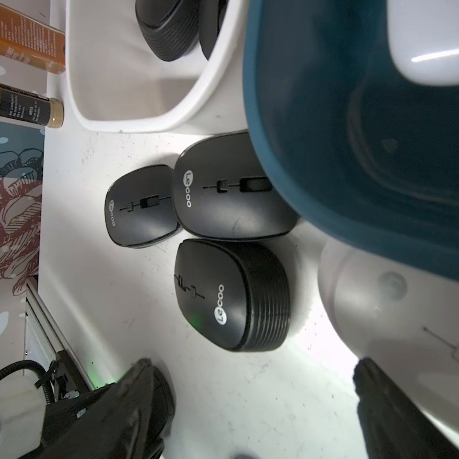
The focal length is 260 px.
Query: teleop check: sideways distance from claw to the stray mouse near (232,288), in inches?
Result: 0.5 in left or so.
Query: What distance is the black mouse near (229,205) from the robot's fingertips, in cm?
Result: Close to 7.7 cm.
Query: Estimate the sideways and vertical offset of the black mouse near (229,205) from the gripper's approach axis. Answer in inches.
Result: It's 0.6 in left and 1.3 in up in the gripper's frame.
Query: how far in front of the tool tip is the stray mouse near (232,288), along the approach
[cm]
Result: Looks like 4.7 cm.
